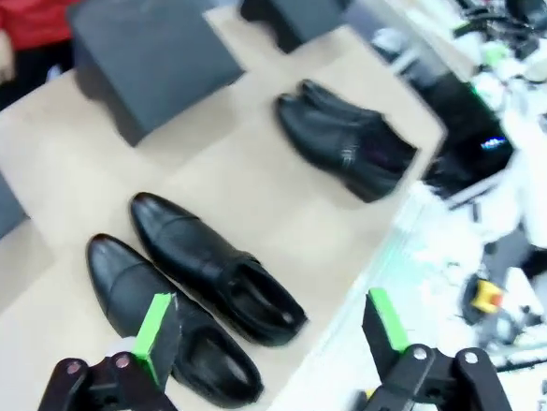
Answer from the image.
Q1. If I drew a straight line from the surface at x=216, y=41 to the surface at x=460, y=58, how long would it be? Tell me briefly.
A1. 156.3 cm

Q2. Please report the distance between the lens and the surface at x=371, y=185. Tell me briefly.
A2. Estimated at 57.9 cm.

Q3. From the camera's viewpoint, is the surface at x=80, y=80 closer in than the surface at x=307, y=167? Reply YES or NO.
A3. YES.

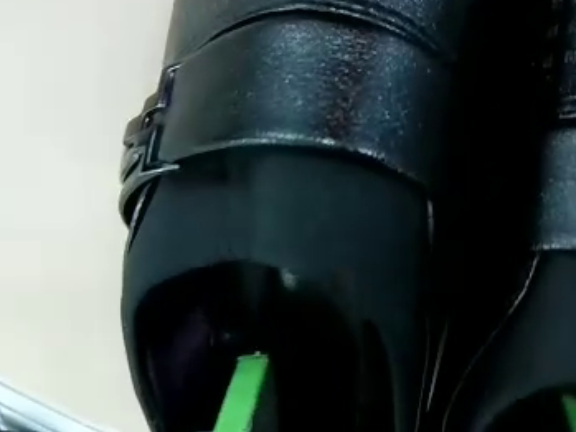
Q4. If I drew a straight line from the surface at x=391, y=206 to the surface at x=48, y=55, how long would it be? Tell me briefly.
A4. 16.4 cm

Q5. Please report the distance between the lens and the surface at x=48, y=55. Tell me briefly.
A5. Estimated at 20.4 cm.

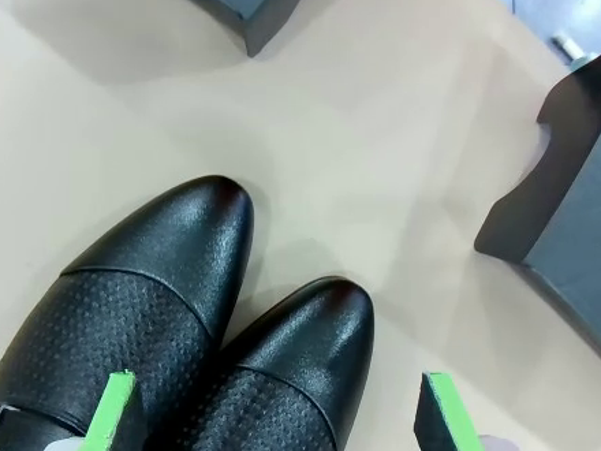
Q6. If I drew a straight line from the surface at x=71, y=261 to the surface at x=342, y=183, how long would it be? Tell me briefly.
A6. 15.7 cm

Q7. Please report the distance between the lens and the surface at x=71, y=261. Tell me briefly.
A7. Estimated at 24.3 cm.

